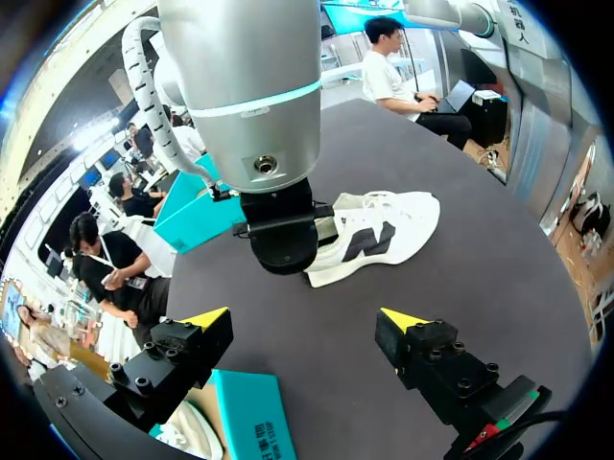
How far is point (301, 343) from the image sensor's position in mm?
307

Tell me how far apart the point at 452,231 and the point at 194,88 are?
1.414 feet

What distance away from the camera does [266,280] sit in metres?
0.414

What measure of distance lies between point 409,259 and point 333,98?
400.8 centimetres

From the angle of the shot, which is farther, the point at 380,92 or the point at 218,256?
the point at 380,92

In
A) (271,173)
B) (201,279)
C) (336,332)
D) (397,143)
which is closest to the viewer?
(271,173)

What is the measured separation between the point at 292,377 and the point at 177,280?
18.10 inches

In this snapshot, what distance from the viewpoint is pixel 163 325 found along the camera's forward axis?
7.0cm

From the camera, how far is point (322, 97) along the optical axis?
11.597ft

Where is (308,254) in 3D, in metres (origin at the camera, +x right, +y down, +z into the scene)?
(0.003, 0.019, 0.190)

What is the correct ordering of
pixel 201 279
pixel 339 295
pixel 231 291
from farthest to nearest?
pixel 201 279 → pixel 231 291 → pixel 339 295

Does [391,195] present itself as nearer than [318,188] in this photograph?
Yes

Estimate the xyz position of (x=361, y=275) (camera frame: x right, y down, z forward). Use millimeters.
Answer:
(100, 73, 346)

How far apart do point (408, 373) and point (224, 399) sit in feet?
0.679

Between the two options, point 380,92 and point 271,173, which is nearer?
point 271,173

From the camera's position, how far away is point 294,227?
20.3 centimetres

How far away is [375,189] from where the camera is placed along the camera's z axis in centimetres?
45.9

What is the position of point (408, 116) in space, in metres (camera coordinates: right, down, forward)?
(0.656, -0.753, 1.008)

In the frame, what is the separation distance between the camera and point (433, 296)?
0.272m

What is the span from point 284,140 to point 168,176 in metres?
1.650

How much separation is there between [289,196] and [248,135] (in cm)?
8.3

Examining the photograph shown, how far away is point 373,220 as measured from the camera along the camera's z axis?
296 mm

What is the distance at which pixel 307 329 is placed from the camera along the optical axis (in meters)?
0.320
